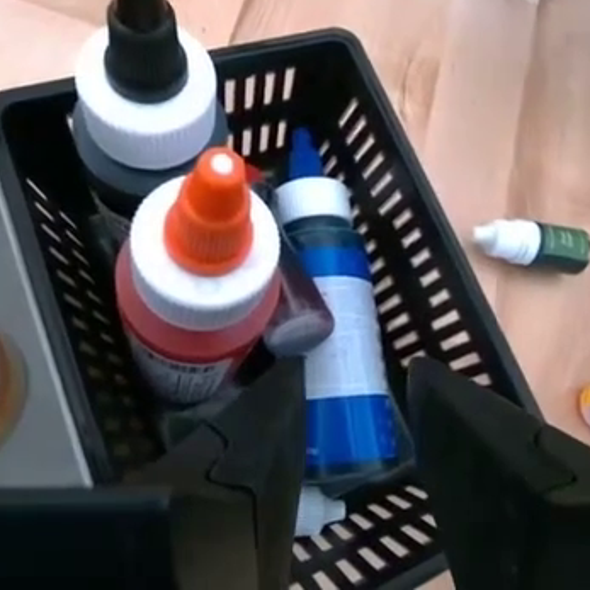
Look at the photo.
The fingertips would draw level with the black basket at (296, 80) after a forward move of 99 mm.
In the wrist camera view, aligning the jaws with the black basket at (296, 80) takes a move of 15 mm to the left and 58 mm up.
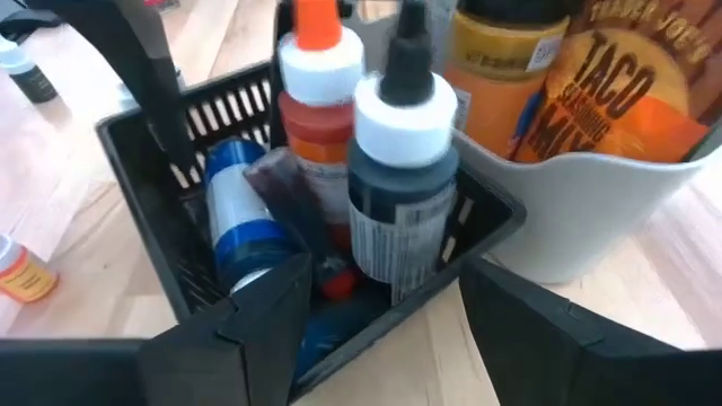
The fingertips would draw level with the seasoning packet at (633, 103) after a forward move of 32 mm.
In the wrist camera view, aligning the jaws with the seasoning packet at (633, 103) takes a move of 83 mm to the right and 45 mm up.
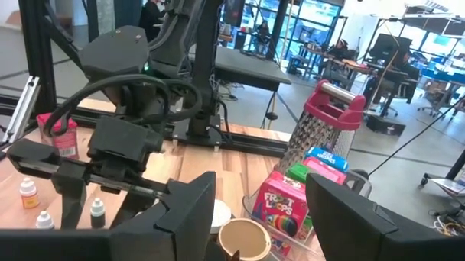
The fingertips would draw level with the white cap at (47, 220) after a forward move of 161 mm.
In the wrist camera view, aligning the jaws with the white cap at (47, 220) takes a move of 261 mm to the left and 151 mm down.
